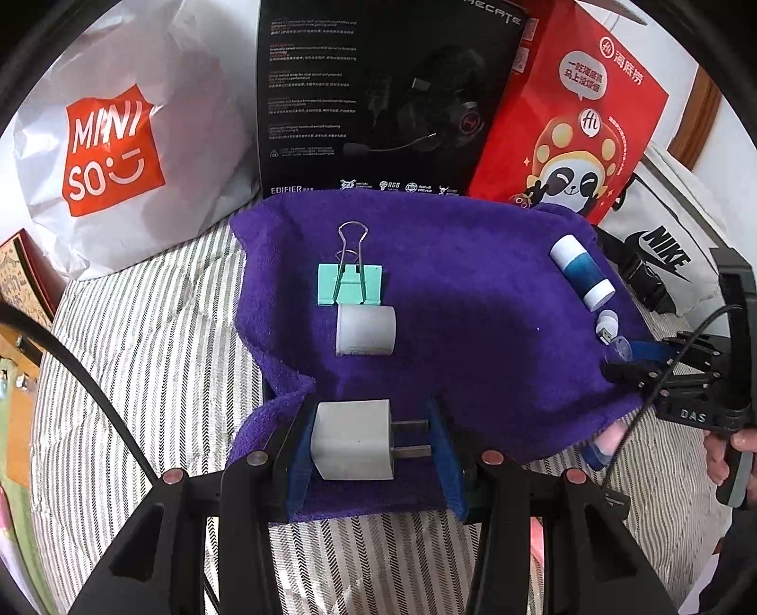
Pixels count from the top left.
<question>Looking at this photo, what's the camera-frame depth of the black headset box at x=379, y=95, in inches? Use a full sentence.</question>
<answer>Looking through the camera, the black headset box at x=379, y=95 is about 6.9 inches away.</answer>
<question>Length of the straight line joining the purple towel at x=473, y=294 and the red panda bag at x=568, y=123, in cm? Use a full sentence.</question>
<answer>The red panda bag at x=568, y=123 lies at a distance from the purple towel at x=473, y=294 of about 21.1 centimetres.</answer>
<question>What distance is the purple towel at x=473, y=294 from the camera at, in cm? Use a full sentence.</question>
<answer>The range from the camera to the purple towel at x=473, y=294 is 21.4 centimetres.</answer>
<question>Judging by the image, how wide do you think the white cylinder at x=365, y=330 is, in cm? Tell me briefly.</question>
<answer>In reality, the white cylinder at x=365, y=330 is 3.2 centimetres wide.</answer>
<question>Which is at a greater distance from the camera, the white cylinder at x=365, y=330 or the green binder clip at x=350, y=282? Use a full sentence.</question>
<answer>Comparing how far the white cylinder at x=365, y=330 and the green binder clip at x=350, y=282 are from the camera, the farther is the green binder clip.</answer>
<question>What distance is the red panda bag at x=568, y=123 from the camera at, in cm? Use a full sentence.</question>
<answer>Seen from the camera, the red panda bag at x=568, y=123 lies at a depth of 18.2 centimetres.</answer>
